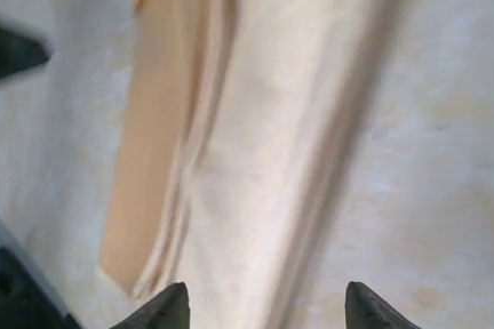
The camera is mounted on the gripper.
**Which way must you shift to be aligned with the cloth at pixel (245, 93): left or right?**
left

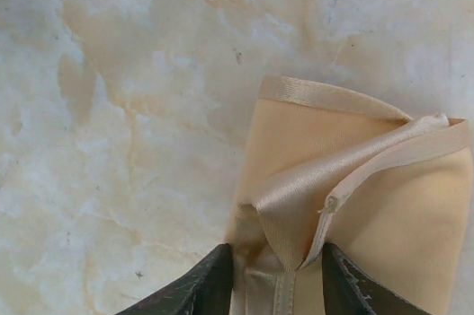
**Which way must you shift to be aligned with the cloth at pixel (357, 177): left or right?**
right

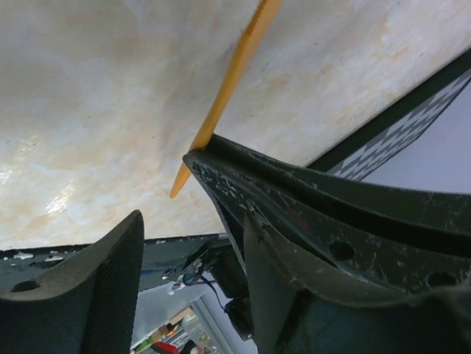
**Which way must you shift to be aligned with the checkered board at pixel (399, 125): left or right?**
right

